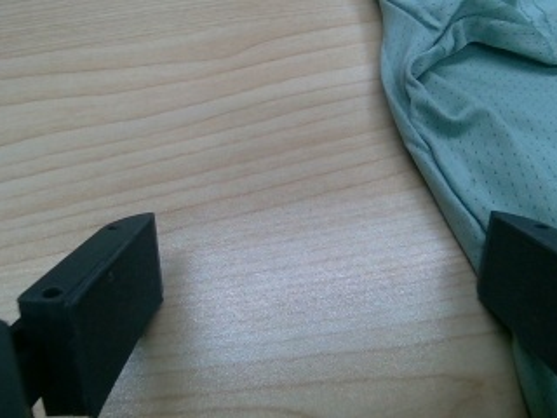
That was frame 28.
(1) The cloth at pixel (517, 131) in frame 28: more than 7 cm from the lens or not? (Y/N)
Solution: Y
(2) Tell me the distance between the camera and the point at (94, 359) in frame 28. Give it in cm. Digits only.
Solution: 6.4
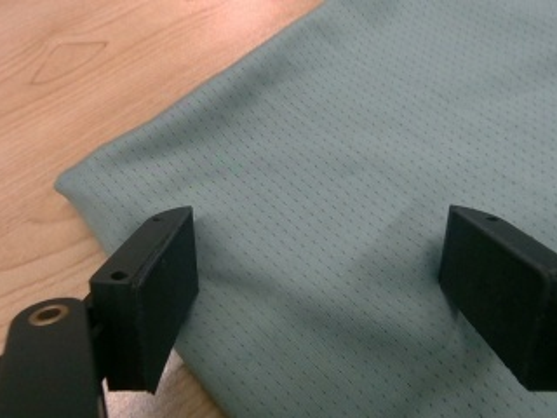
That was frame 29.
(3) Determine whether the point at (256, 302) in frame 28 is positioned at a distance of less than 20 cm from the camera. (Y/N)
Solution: Y
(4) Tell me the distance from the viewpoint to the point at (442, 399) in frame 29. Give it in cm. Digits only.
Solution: 8.2
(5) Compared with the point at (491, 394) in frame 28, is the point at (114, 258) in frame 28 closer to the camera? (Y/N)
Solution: Y
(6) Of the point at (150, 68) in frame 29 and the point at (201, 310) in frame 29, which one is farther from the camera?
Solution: point at (150, 68) in frame 29
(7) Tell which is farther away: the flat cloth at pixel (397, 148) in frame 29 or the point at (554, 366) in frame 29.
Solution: flat cloth at pixel (397, 148) in frame 29
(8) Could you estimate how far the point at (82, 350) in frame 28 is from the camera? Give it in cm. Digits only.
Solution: 6.1
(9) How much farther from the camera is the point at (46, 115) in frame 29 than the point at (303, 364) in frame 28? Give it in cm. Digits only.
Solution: 3.7
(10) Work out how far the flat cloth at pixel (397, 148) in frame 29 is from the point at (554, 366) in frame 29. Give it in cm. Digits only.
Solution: 6.2
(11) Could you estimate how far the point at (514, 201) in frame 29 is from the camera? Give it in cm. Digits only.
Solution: 10.0
